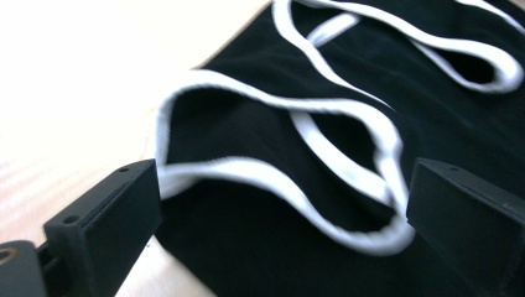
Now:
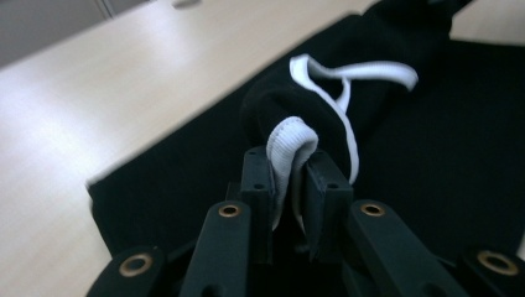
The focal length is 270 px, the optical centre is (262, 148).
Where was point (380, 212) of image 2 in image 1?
on the gripper
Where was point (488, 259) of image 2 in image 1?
on the gripper
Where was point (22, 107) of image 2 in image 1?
out of view
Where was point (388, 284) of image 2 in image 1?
on the gripper
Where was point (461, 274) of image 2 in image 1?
on the gripper
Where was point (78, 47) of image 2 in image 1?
out of view
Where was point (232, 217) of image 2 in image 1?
on the gripper
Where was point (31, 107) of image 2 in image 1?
out of view
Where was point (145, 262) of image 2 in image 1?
on the gripper
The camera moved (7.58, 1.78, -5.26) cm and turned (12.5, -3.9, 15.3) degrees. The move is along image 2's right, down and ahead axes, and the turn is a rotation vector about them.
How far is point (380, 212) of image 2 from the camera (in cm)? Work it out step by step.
Match in image 1: it moves with the camera, so can't triangulate
Estimated depth ≈ 7.3 cm
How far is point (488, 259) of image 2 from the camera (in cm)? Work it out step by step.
Match in image 1: it moves with the camera, so can't triangulate
Estimated depth ≈ 5.9 cm
